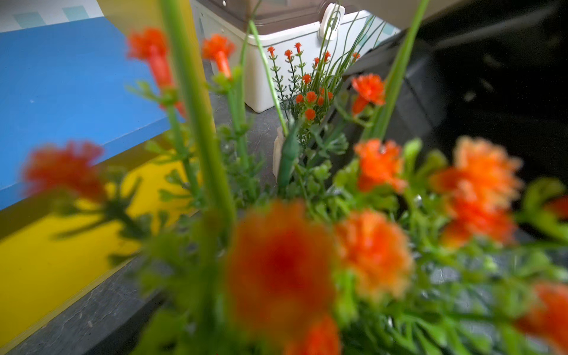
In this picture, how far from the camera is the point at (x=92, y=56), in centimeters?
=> 18.7 cm, roughly.
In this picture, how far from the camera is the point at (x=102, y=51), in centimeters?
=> 19.5 cm, roughly.
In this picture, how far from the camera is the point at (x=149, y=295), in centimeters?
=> 20.2 cm, roughly.
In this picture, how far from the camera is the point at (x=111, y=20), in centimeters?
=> 22.6 cm, roughly.
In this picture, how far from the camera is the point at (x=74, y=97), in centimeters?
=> 15.5 cm, roughly.
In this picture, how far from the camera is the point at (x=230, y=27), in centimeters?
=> 30.4 cm, roughly.
